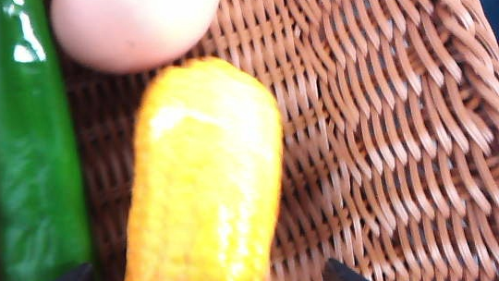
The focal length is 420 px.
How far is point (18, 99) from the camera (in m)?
0.14
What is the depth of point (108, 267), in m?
0.15
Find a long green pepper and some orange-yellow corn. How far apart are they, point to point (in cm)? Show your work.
Long green pepper: pixel (32, 153), depth ~ 13.4 cm
Orange-yellow corn: pixel (203, 227), depth ~ 12.2 cm
Difference in the image plane ~ 5.9 cm
Depth difference = 13.4 - 12.2 = 1.2 cm
Total distance = sqrt(difference in the image plane**2 + depth difference**2) = sqrt(5.9**2 + 1.2**2) = 6.0 cm
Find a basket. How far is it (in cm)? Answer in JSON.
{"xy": [388, 134], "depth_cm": 15.9}
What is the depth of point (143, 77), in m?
0.17
